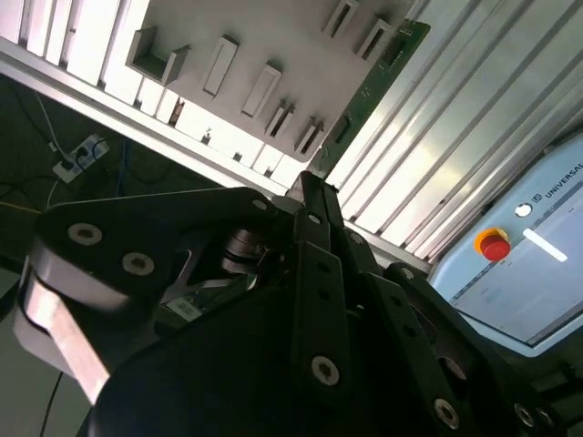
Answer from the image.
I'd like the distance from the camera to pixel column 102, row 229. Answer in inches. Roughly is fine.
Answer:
3 in.
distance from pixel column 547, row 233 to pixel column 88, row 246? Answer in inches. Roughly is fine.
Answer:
19 in.
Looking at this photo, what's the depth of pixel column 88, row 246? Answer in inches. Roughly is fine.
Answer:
3 in.
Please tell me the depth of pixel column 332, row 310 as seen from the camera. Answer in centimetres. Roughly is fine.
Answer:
8 cm.
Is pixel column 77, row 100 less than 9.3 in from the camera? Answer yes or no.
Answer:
No.
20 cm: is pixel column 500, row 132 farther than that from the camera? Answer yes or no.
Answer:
Yes.
